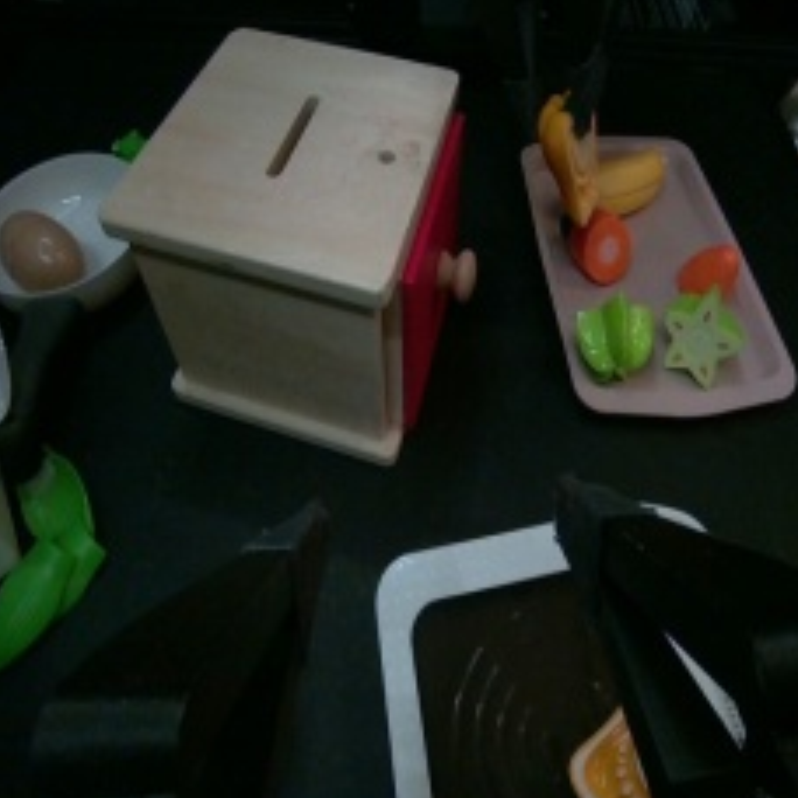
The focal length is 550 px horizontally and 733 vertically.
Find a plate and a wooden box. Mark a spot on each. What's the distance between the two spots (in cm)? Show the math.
Plate: pixel (421, 694), depth ≈ 27.9 cm
Wooden box: pixel (299, 222), depth ≈ 26.9 cm
Offset in the image plane ≈ 18.8 cm
Depth offset = 27.9 − 26.9 = 1.0 cm
Distance = √(offset in the image plane² + depth offset²) = √(18.8² + 1.0²) = 18.8 cm
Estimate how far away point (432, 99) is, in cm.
31.7
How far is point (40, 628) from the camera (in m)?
0.284
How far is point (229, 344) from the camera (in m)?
0.316
